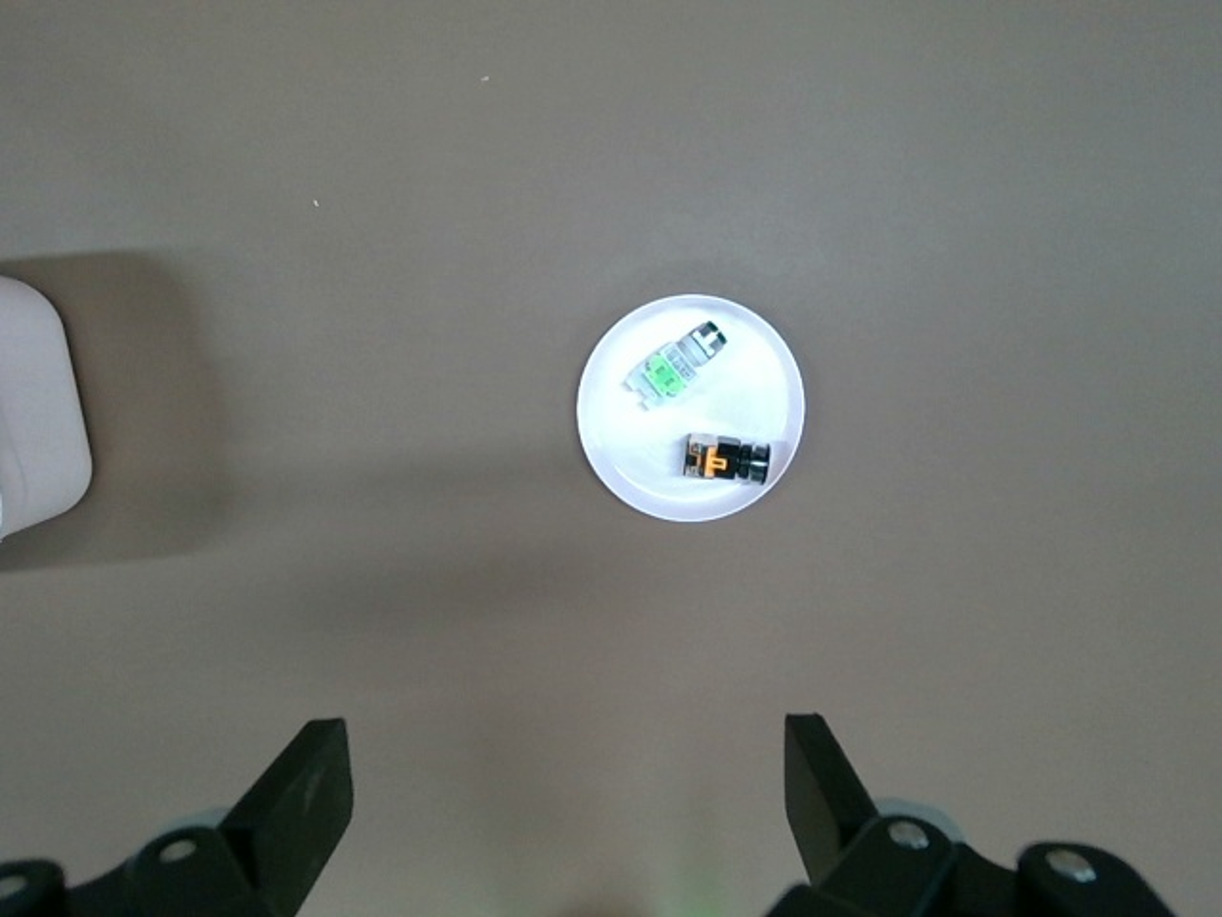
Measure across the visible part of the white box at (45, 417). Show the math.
Real size ~ 17.4 cm
Opposite edges: (45, 300), (45, 518)
Apparent size = 518 - 300 = 218 px
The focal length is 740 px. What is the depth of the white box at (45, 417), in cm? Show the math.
Depth = focal length * real size / apparent size = 740 * 17.4 / 218 = 59.1 cm
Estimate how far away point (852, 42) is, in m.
0.572
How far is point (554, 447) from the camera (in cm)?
62.4
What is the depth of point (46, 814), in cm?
67.9
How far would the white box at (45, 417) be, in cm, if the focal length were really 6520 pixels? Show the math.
Depth = focal length * real size / apparent size = 6520 * 17.4 / 218 = 520.4 cm
